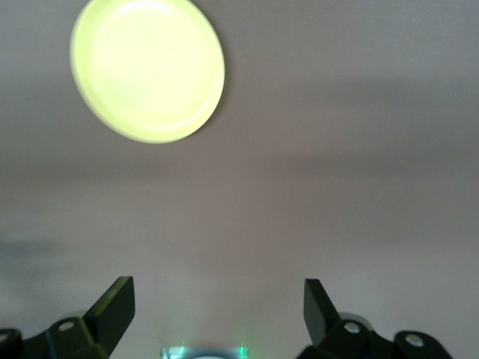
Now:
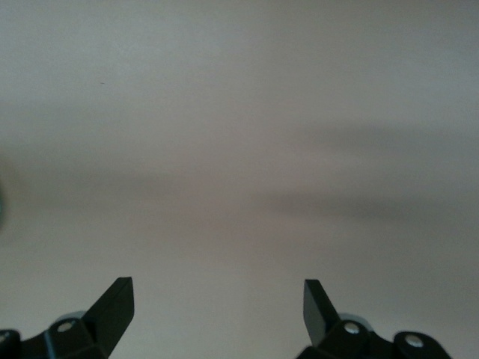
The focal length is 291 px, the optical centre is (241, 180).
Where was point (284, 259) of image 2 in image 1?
[168, 186]
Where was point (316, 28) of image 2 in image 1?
out of view
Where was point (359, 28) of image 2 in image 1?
out of view
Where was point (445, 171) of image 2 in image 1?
[303, 78]
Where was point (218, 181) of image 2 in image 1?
[81, 111]
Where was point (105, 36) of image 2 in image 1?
out of view
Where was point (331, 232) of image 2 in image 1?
[205, 153]
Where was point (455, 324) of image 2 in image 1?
[338, 230]
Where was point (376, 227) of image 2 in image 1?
[248, 144]
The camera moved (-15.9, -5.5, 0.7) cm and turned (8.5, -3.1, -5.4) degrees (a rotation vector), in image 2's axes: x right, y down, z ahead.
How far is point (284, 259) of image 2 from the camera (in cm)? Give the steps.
Same point in image 1: (168, 186)
Lens distortion: small
Corrected for the turn = (168, 186) rotated by (-8.5, 3.1, 5.4) degrees = (181, 223)
Shift in x = 181 - 284 = -103 px
Pixels from centre = 181 - 241 = -60 px
Depth = (focal length × move right - pixels from centre × move ahead) / shift = (291 × (-15.9) - (-60) × 0.7) / (-103) = (-4626.9 - (-42)) / (-103) = -4584.9 / (-103) = 44.5 cm
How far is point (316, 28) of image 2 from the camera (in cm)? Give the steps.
Same point in image 1: out of view, so can't triangulate
Depth by eye ≈ 34.0 cm
